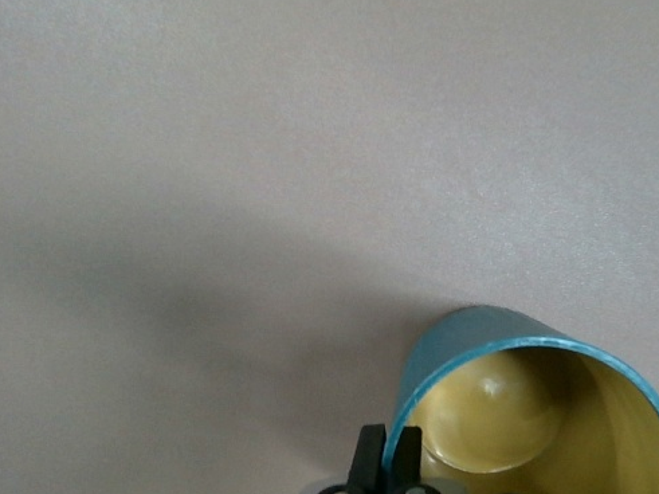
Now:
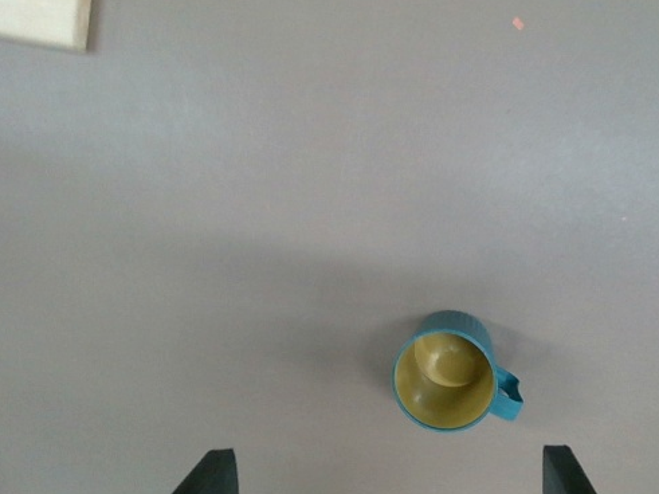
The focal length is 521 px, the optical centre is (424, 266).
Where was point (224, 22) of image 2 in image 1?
out of view
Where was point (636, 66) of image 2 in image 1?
out of view
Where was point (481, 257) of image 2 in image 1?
[594, 212]
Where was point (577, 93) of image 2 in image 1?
out of view
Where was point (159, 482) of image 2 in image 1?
out of view
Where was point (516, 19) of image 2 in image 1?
out of view
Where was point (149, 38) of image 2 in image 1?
out of view
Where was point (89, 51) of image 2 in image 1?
out of view
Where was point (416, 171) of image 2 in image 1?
out of view
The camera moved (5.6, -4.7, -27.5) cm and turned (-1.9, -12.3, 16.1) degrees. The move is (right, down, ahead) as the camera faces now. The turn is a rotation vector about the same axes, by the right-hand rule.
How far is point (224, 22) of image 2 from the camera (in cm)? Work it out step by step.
Same point in image 1: out of view, so can't triangulate
Estimated depth ≈ 48.9 cm
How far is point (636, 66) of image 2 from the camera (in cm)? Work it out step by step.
Same point in image 1: out of view, so can't triangulate
Estimated depth ≈ 44.3 cm
